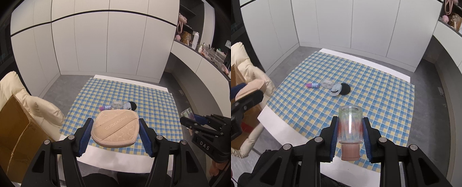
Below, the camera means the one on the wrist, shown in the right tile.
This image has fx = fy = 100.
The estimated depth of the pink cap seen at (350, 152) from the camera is 93mm.
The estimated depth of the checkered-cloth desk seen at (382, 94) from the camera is 410mm.
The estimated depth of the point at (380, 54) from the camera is 1201mm.
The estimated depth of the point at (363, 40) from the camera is 1132mm.
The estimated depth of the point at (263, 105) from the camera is 418mm.
